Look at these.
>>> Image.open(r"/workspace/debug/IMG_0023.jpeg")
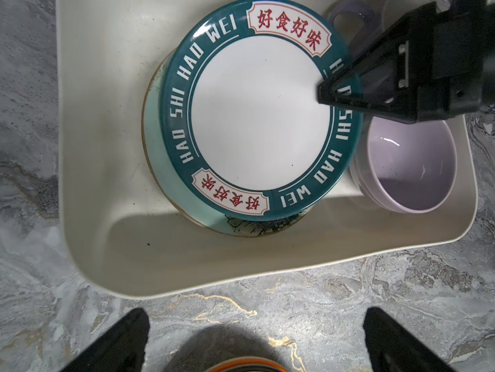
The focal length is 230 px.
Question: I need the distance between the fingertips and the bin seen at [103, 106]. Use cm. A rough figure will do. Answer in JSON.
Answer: {"value_cm": 23}

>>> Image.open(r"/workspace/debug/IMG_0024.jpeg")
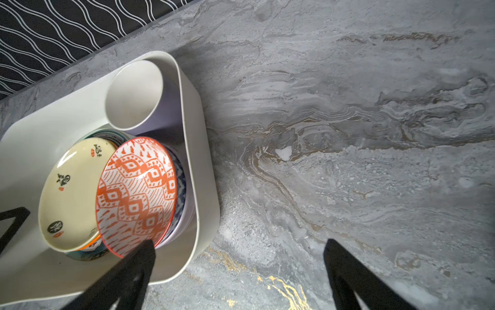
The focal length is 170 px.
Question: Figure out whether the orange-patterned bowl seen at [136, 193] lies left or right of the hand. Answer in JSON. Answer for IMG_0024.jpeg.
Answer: {"value": "left"}

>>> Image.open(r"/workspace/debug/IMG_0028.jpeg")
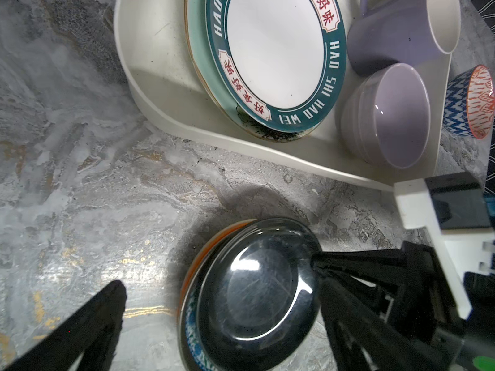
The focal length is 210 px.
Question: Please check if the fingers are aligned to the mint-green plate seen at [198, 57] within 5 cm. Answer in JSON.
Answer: {"value": false}

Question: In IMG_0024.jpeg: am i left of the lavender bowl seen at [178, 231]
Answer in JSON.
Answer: {"value": false}

